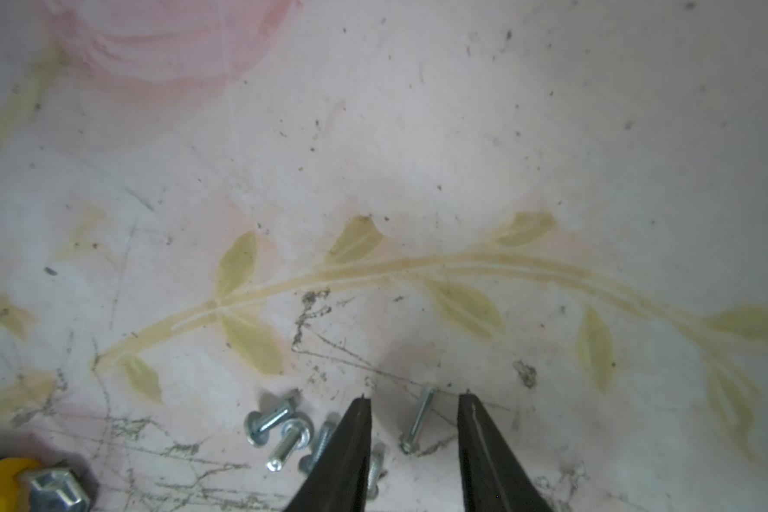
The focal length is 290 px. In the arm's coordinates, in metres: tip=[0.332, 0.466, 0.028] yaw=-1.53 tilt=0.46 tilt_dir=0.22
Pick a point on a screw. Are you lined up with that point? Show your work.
Screw: at (408, 445)
Spot straight below the gripper: (414, 400)
Error right in the picture: about -0.003 m
Error up in the picture: about -0.016 m
Picture right, in the arm's axes = (cos(yaw), sin(yaw)) = (cos(-1.53), sin(-1.53)) = (0.041, -0.999)
Picture up, in the arm's axes = (-sin(yaw), cos(yaw)) = (0.999, 0.041)
Move = error right * picture right + error up * picture up = -0.003 * (0.041, -0.999) + (-0.016) * (0.999, 0.041) = (-0.016, 0.002) m
New position = tip + move = (0.332, 0.466) + (-0.016, 0.002) = (0.316, 0.468) m
Distance to move = sqrt((-0.016)^2 + 0.002^2) = 0.016 m
Lined up (within 0.02 m)? 0.016 < 0.02, so yes
